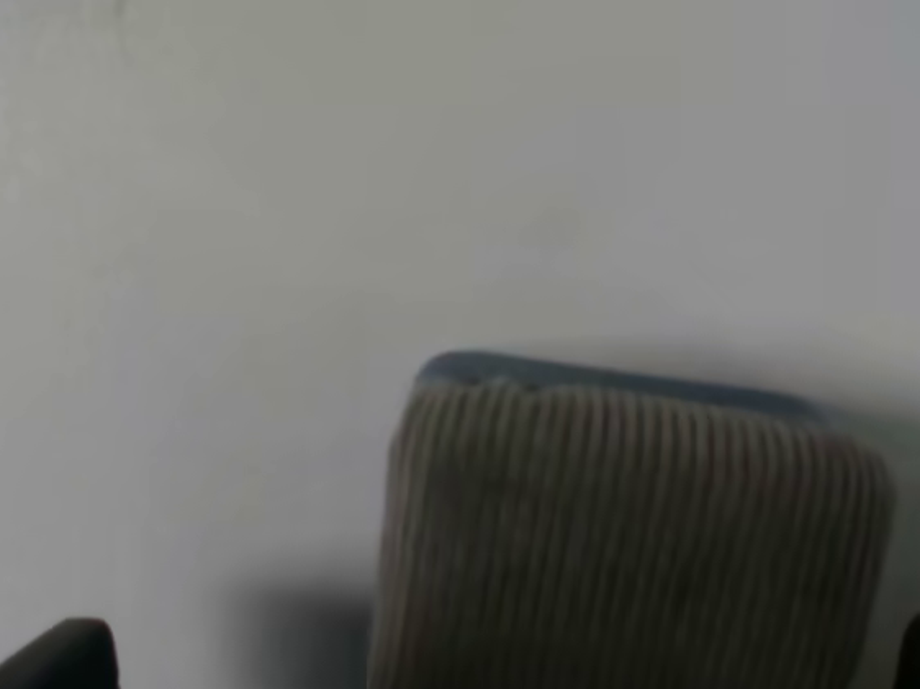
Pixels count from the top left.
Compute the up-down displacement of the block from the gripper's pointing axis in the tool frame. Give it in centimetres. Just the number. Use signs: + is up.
1.4
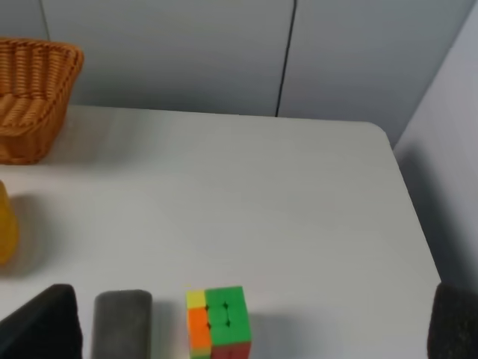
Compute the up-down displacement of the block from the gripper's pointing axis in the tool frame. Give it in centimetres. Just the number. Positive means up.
-20.2
